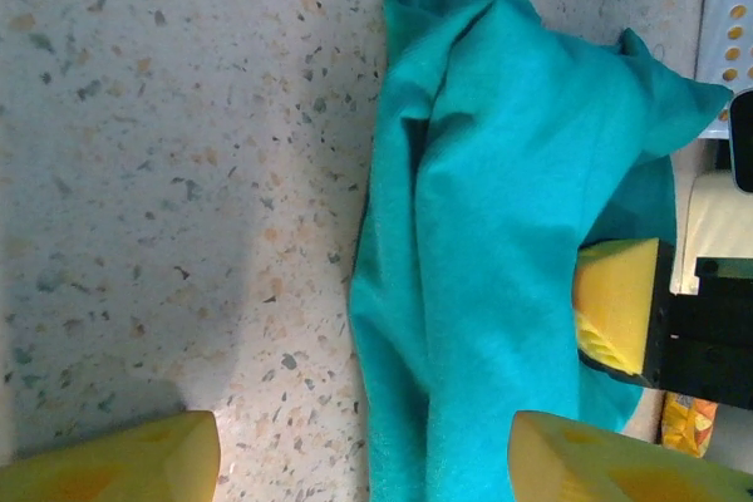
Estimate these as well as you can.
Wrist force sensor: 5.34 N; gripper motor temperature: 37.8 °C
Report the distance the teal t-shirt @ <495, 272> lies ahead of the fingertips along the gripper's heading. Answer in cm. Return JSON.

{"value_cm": 4.2}

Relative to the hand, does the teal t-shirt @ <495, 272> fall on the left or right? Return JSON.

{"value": "right"}

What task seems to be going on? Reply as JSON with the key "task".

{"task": "handling or folding a piece of cloth"}

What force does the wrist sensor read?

The wrist force sensor reads 5.34 N.

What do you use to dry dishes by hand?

A tea towel.

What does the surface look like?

It is a pale, speckled surface with small grey, tan and brown flecks.

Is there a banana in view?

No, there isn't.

